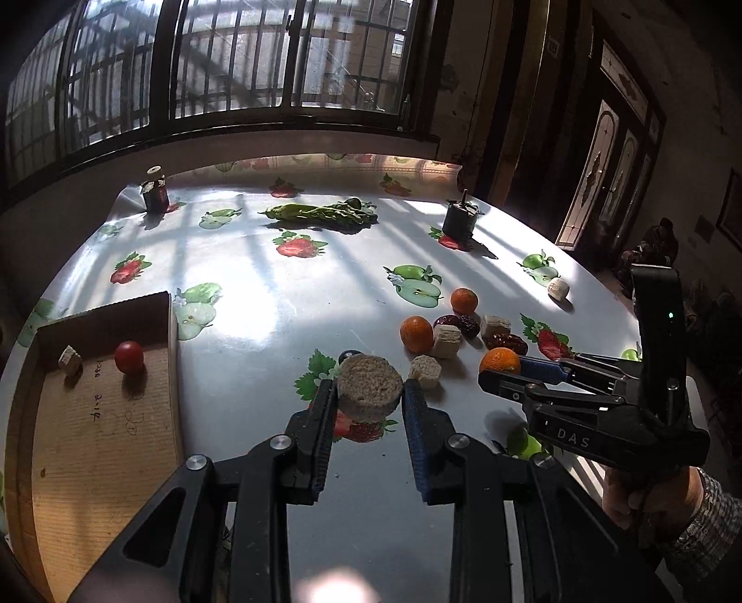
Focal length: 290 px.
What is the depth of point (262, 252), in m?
0.370
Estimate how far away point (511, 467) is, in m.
0.065
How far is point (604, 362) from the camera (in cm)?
17.6
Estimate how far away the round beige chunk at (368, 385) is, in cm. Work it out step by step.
Physical size ≈ 3.1 cm
Endpoints: (361, 423), (374, 355)
Size in pixels = √((374 - 361)² + (423 - 355)²) = 69 px
Distance from the camera = focal length × physical size / size in pixels = 290 × 3.1 / 69 = 13.0 cm
